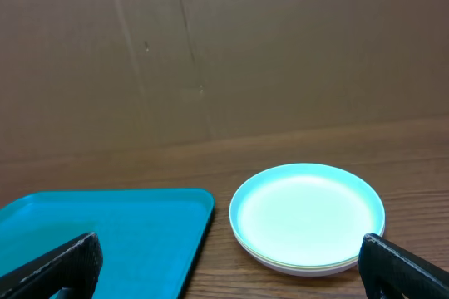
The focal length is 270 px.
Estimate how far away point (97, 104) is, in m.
0.663
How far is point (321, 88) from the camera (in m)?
0.568
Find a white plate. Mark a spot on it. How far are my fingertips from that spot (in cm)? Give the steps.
Where the fingertips would meet: pixel (228, 247), depth ≈ 9.5 cm
White plate: pixel (306, 208), depth ≈ 36.0 cm
Forward = object depth - fingertip depth = 36.0 - 9.5 = 26.5 cm
Right of the fingertips ≈ 10.4 cm
Down from the fingertips ≈ 4.6 cm
Total distance = sqrt(forward^2 + right^2 + down^2) = sqrt(26.5^2 + 10.4^2 + 4.6^2) = 28.8 cm
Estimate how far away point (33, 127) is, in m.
0.722
